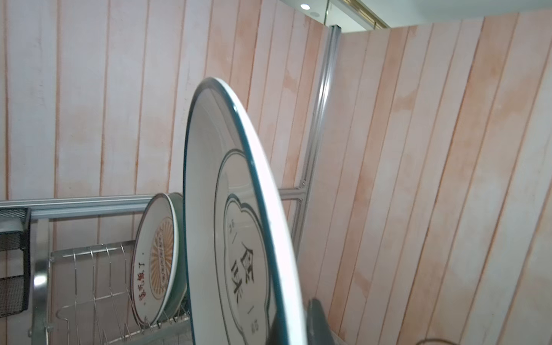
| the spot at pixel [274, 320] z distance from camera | 0.068 m |
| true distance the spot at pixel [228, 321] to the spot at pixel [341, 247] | 0.779 m |
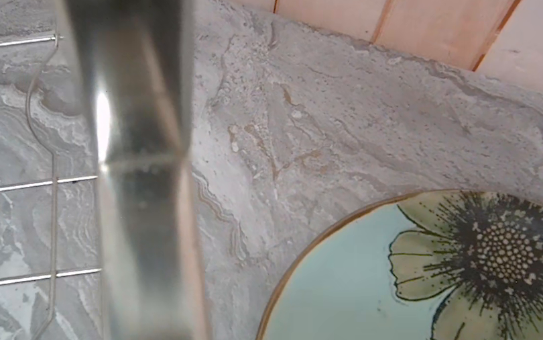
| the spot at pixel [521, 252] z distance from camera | 0.220 m |
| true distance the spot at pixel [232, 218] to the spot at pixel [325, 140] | 0.070 m |
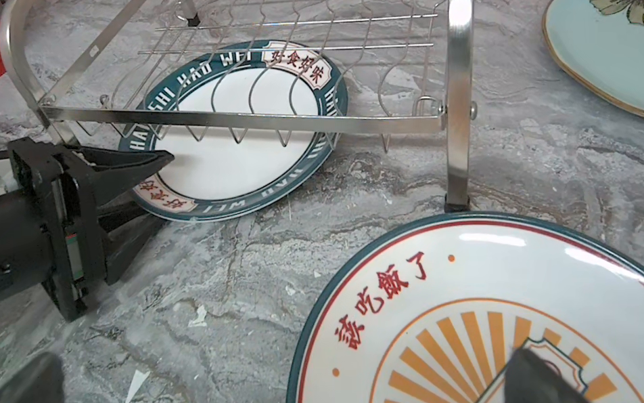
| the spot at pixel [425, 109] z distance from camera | 0.368 m |
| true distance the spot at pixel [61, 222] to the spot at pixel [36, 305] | 0.097 m |
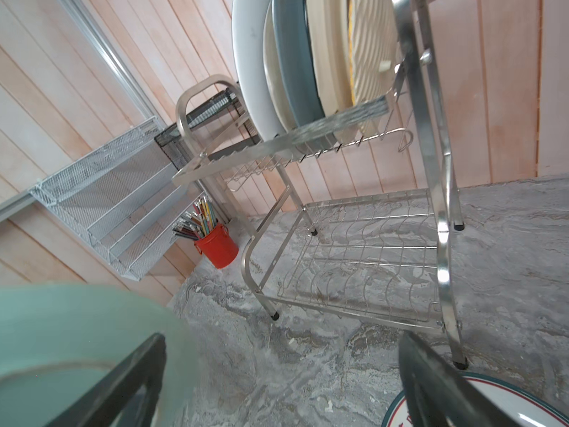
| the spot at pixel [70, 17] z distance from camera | 0.656 m |
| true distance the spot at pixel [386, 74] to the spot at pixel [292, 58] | 0.085 m |
